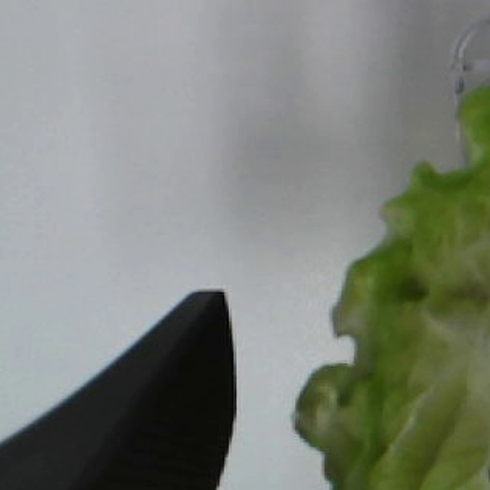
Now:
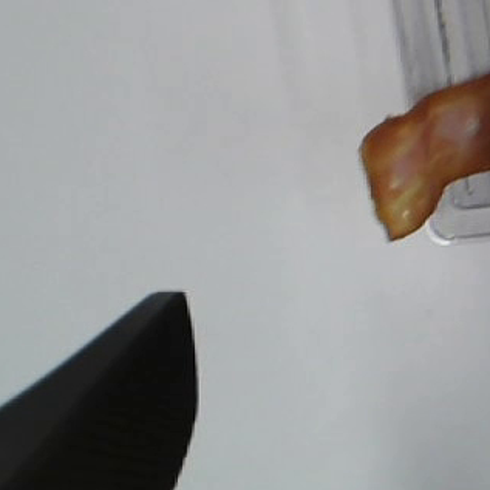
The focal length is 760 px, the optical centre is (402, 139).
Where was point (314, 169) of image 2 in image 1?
out of view
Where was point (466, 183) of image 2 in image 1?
out of view
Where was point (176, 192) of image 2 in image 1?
out of view
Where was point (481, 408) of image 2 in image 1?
out of view
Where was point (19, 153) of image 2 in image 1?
out of view
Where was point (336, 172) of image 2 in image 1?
out of view
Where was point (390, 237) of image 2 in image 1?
out of view
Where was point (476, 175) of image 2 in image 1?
out of view
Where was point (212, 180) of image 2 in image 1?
out of view
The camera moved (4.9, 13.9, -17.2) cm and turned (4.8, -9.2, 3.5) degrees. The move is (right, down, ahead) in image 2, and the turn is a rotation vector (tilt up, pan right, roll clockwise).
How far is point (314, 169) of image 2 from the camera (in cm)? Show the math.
Same point in image 1: out of view, so can't triangulate
Depth ≈ 36.8 cm
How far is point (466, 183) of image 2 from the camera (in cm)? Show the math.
Same point in image 1: out of view, so can't triangulate
Depth ≈ 35.9 cm
